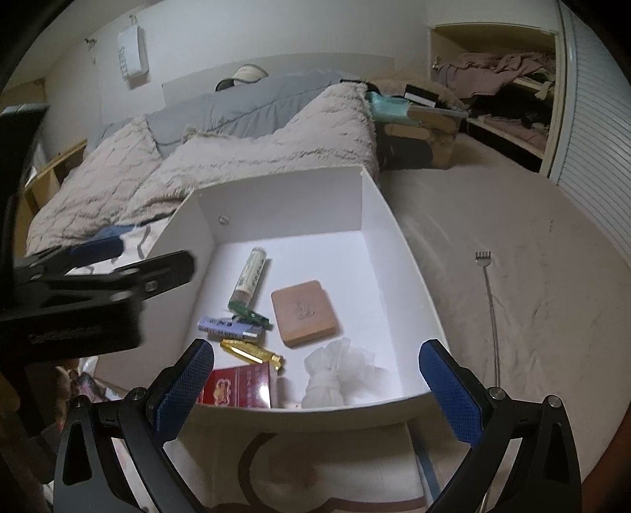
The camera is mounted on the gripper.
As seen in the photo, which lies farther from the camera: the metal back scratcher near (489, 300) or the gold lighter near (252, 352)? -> metal back scratcher
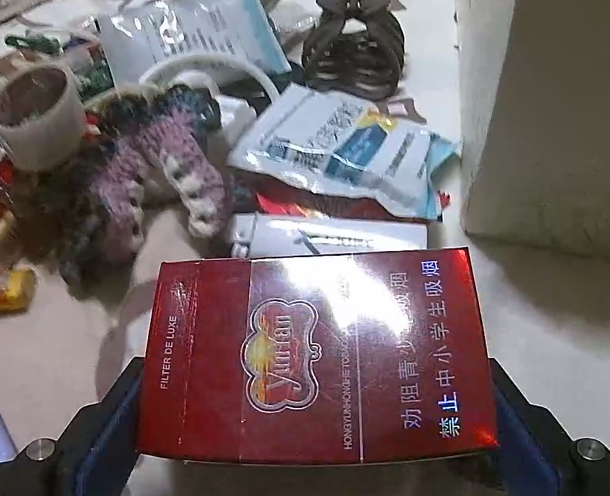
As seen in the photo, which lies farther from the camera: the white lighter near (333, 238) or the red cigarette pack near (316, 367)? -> white lighter
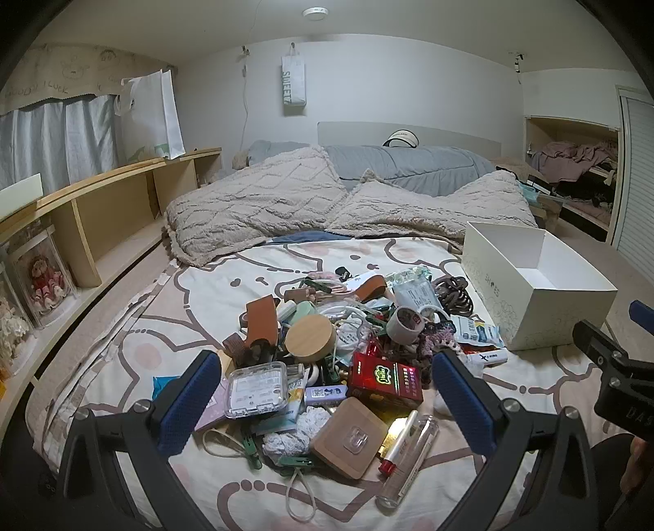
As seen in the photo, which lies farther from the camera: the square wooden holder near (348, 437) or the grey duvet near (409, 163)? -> grey duvet
